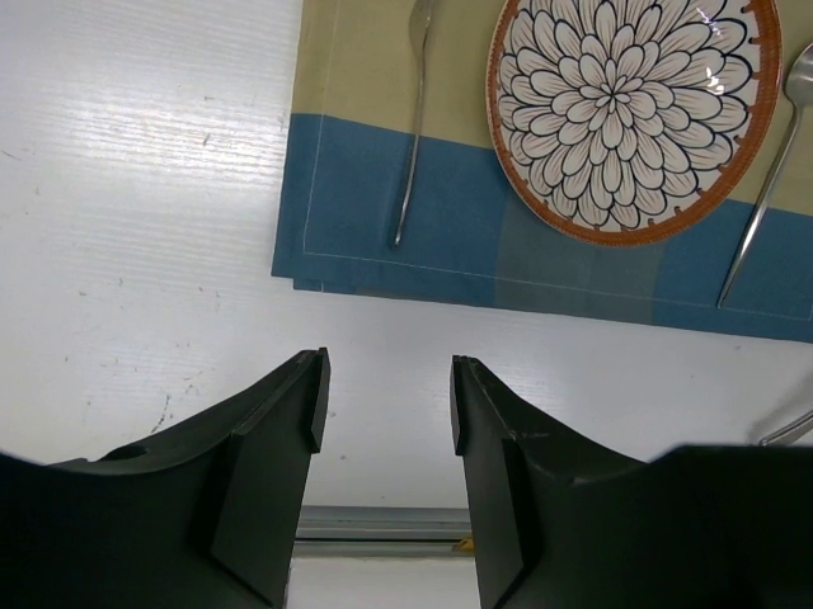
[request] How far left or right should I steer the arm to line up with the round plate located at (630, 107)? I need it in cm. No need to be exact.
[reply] right: 16 centimetres
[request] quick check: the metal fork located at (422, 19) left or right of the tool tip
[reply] right
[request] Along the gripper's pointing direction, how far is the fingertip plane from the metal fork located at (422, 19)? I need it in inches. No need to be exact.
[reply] 10 inches
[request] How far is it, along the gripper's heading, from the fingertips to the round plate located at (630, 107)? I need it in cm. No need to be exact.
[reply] 25 centimetres
